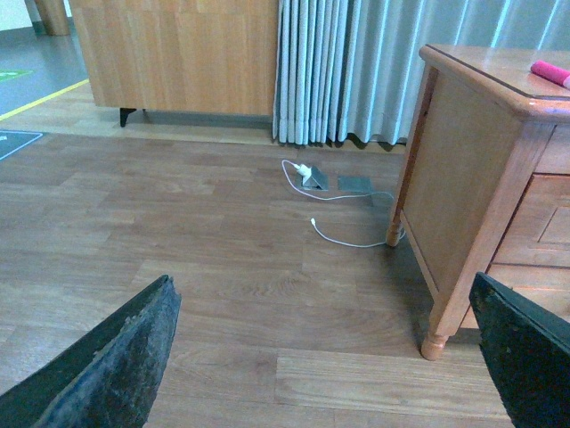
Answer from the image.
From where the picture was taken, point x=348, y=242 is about 1032 mm away.
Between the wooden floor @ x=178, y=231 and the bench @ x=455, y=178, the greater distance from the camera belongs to the wooden floor.
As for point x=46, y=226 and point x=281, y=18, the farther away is point x=281, y=18.
